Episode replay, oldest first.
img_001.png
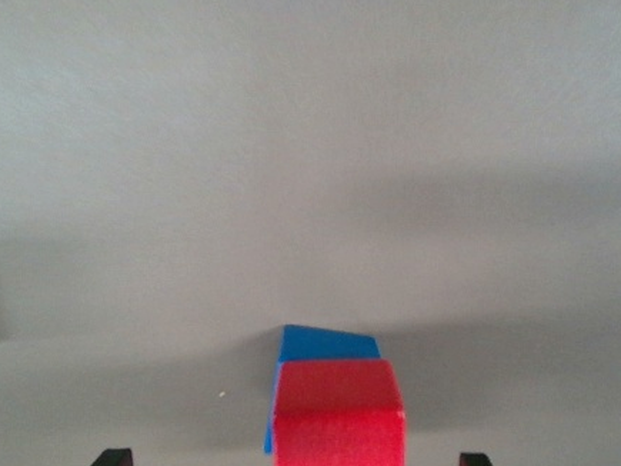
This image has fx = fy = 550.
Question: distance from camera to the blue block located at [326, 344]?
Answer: Close to 0.275 metres.

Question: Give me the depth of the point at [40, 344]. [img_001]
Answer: 0.293 metres from the camera.

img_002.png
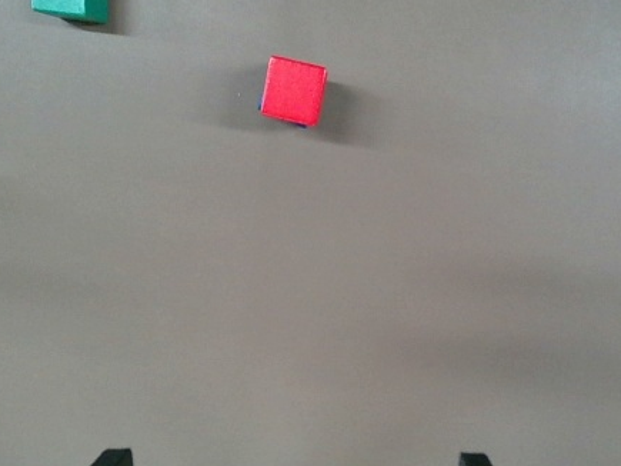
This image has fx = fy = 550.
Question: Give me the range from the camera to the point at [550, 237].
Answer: 0.584 metres, roughly.

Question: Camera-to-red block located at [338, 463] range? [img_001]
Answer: It's 0.199 metres away.

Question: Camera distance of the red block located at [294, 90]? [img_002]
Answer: Close to 0.481 metres.

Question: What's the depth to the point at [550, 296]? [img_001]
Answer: Looks like 0.282 metres.

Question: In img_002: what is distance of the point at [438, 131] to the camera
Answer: Its depth is about 0.569 metres.

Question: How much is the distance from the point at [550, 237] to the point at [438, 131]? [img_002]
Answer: It comes to 0.168 metres.

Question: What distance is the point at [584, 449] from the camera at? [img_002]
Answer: Approximately 0.636 metres.

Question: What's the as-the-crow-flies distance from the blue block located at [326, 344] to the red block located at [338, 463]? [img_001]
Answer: 0.081 metres

